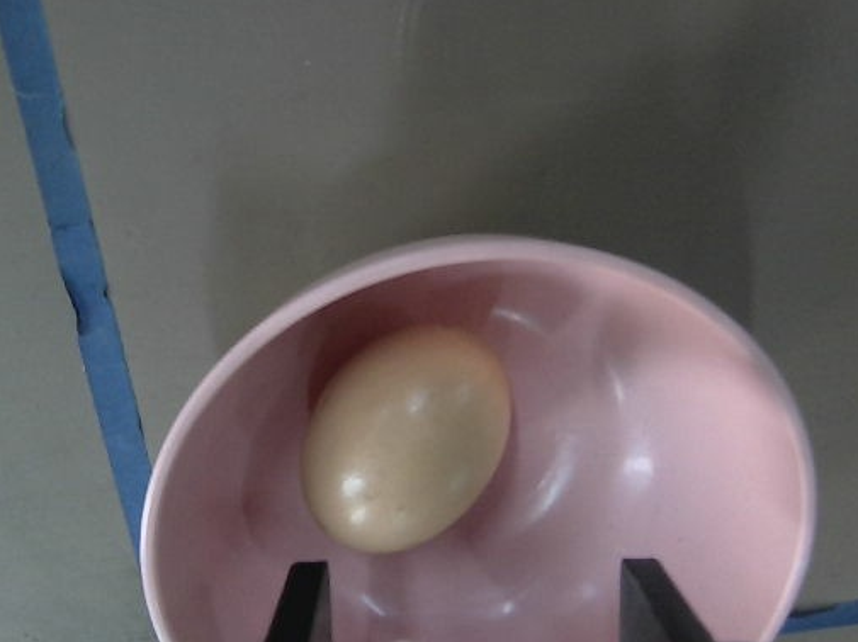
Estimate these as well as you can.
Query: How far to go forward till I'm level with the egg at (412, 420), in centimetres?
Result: 1.6 centimetres
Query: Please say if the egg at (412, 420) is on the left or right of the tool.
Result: left
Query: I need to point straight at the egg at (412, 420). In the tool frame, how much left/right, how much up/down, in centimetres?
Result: left by 1.2 centimetres, then up by 3.4 centimetres
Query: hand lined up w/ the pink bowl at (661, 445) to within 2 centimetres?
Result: no
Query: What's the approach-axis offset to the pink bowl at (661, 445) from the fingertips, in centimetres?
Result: 3.0 centimetres
